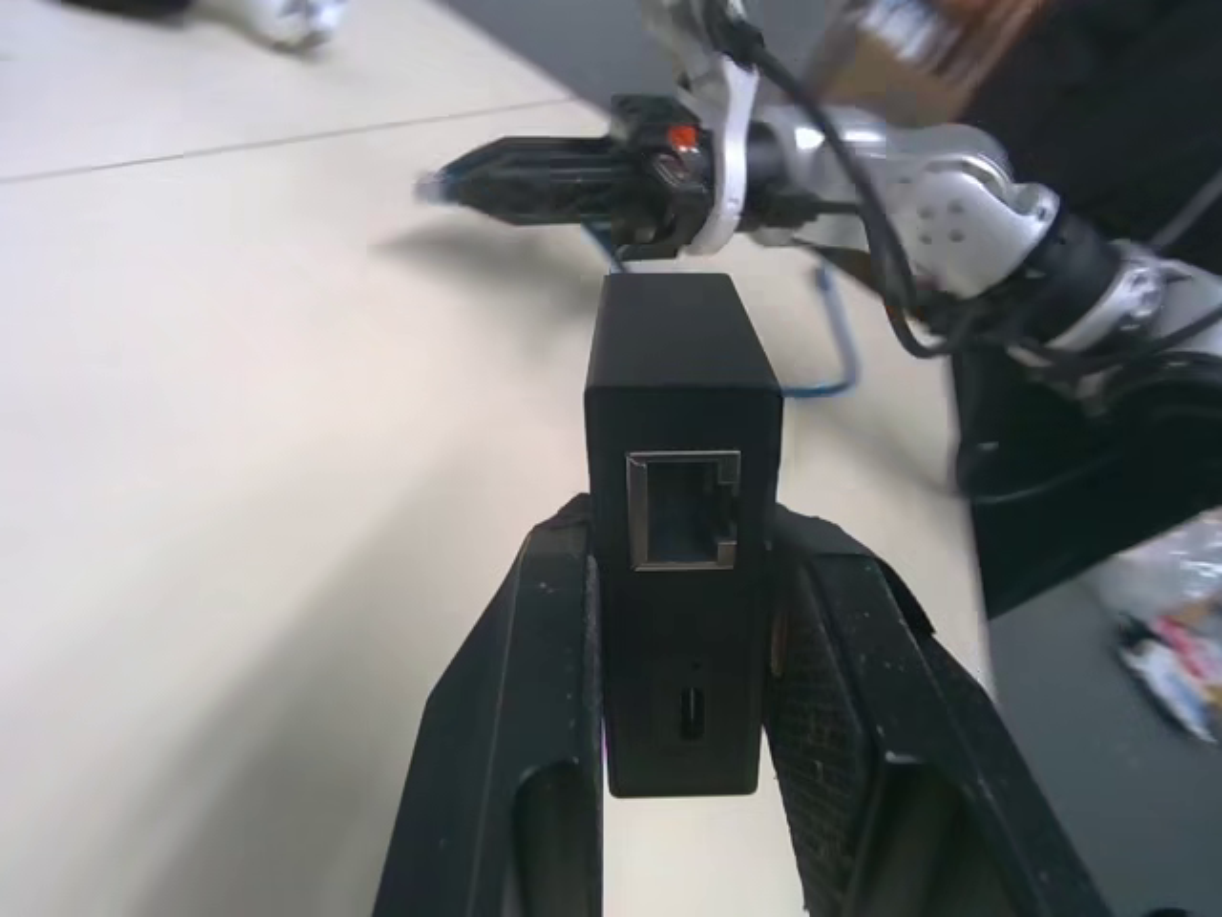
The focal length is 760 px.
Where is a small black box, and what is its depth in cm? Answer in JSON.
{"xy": [680, 386], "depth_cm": 7.4}
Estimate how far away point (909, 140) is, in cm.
31.9
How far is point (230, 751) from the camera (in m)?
0.154
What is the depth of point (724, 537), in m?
0.078
